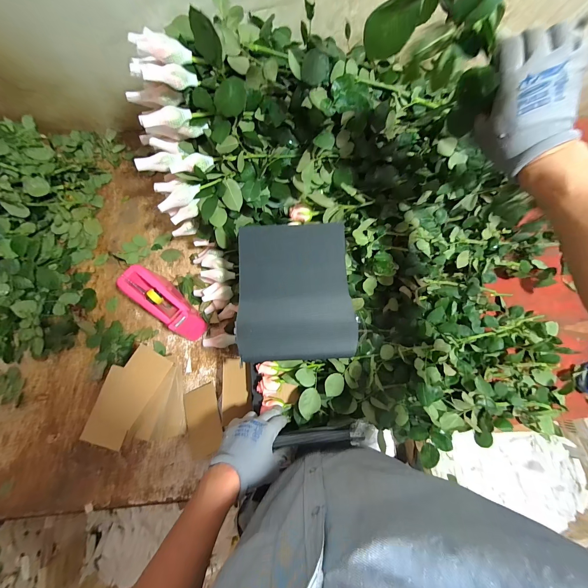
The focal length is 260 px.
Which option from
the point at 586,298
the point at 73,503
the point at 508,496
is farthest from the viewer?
the point at 508,496

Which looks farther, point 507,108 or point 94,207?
point 94,207

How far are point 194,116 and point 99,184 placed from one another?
473 mm

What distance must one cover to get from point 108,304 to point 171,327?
23.3 cm

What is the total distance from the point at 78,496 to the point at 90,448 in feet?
0.30

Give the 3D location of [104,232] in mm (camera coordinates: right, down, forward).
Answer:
(-521, -171, 723)

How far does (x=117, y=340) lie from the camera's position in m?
0.63

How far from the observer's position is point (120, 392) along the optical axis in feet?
1.64

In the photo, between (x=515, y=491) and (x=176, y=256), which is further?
(x=515, y=491)

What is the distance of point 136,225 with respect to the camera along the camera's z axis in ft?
2.42

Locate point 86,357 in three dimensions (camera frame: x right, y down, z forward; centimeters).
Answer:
(-49.7, 15.3, 63.0)

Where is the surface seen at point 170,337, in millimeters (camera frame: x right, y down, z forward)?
(-307, 107, 652)

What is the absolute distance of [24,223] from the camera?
0.63 metres

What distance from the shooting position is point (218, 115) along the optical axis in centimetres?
45.4

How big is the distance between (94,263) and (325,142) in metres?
0.66

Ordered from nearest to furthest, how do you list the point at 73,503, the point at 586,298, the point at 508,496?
1. the point at 586,298
2. the point at 73,503
3. the point at 508,496

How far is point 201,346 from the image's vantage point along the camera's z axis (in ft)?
2.14

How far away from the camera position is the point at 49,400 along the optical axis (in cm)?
59.3

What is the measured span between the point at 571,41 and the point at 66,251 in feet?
3.21

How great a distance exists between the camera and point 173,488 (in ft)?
1.82

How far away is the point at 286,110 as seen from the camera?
0.48 metres

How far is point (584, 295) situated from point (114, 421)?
70.5 cm

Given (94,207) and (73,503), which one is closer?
(73,503)
